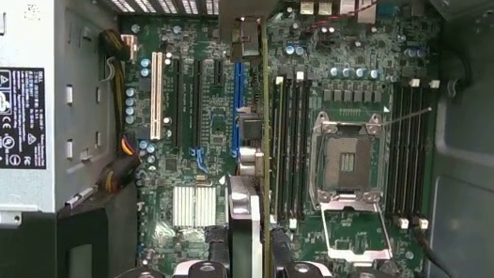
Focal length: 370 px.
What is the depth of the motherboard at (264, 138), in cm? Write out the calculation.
True size: about 30.9 cm
Endpoints: (134, 136), (432, 141)
Size in the image = sqrt((432 - 134)^2 + (141 - 136)^2) = 298 px
Depth = focal length * true size / size in the image = 370 * 30.9 / 298 = 38.4 cm
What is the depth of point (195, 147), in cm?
37.3
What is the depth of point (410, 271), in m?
0.396
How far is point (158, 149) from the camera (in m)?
0.380
